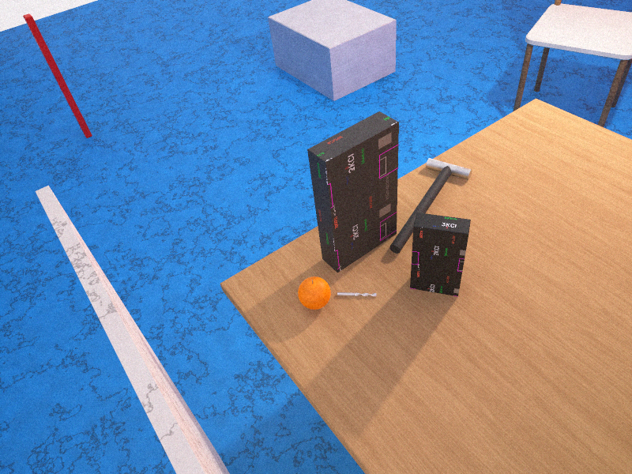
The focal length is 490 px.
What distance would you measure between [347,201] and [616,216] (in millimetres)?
619

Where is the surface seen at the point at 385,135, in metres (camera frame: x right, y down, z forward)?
(0.128, -0.186, 0.906)

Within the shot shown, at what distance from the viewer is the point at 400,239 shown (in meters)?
1.07

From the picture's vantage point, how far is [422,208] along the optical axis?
3.715ft

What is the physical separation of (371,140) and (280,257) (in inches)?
13.99

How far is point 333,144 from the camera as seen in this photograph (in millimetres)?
878

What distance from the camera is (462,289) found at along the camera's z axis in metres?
0.99

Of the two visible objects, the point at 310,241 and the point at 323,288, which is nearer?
the point at 323,288

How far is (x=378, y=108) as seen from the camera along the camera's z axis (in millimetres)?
2749

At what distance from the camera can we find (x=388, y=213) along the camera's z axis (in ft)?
3.45

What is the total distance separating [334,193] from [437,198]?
380mm

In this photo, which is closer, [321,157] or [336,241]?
[321,157]

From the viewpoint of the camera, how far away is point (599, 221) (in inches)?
42.62

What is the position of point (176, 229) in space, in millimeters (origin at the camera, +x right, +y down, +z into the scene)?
(-627, -34, 2224)

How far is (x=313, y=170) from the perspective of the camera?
2.954 feet

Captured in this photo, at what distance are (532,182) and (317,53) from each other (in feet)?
6.10

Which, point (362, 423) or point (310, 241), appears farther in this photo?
point (310, 241)
